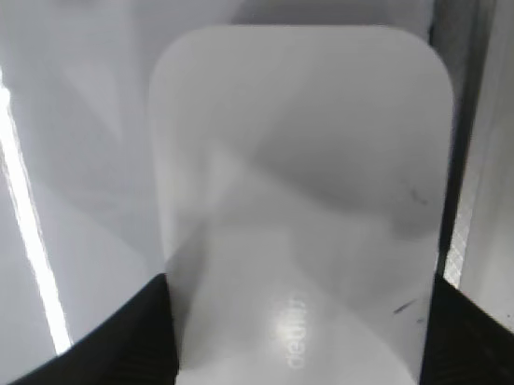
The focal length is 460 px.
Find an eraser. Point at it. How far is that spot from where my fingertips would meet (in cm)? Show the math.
Where the fingertips would meet: at (296, 302), depth ≈ 12.1 cm
Eraser: at (298, 186), depth ≈ 10.0 cm
Ahead = object depth − fingertip depth = 10.0 − 12.1 = -2.1 cm
Right of the fingertips ≈ 0.1 cm
Down from the fingertips ≈ -3.0 cm
Distance = √(ahead² + right² + down²) = √((-2.1)² + 0.1² + (-3.0)²) = 3.7 cm
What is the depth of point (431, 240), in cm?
10.3
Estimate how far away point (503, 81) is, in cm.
12.2
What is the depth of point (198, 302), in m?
0.112
